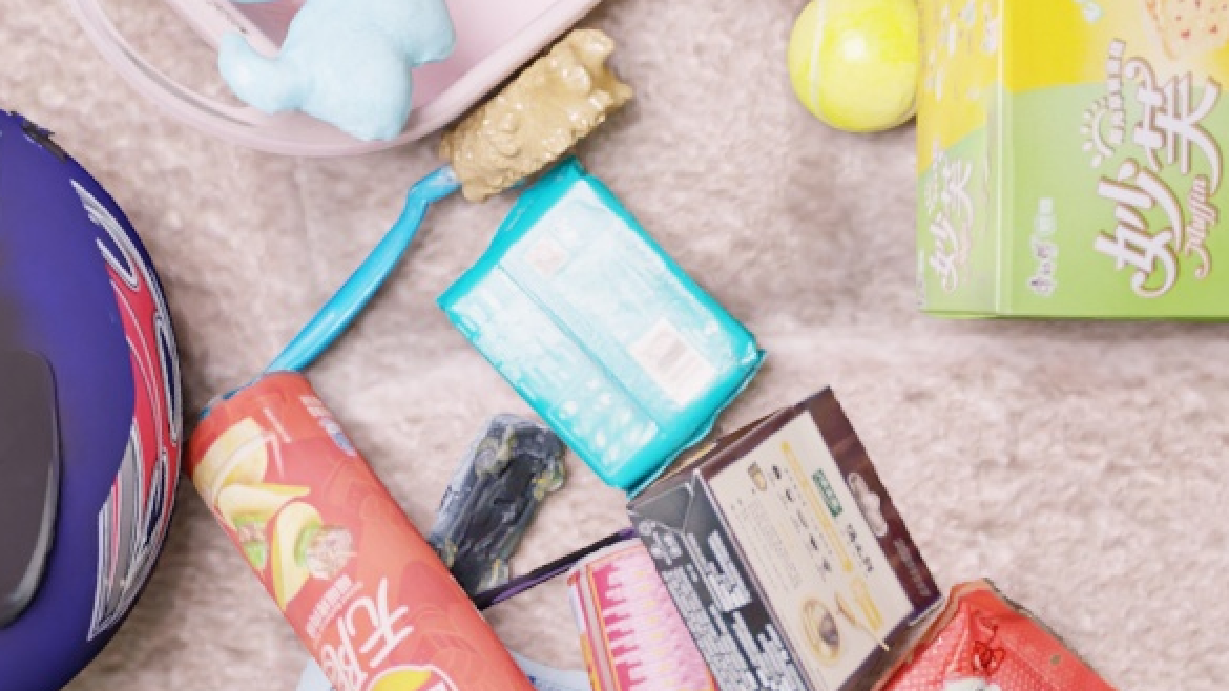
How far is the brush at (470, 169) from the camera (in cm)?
85.1
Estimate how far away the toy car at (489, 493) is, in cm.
86.1
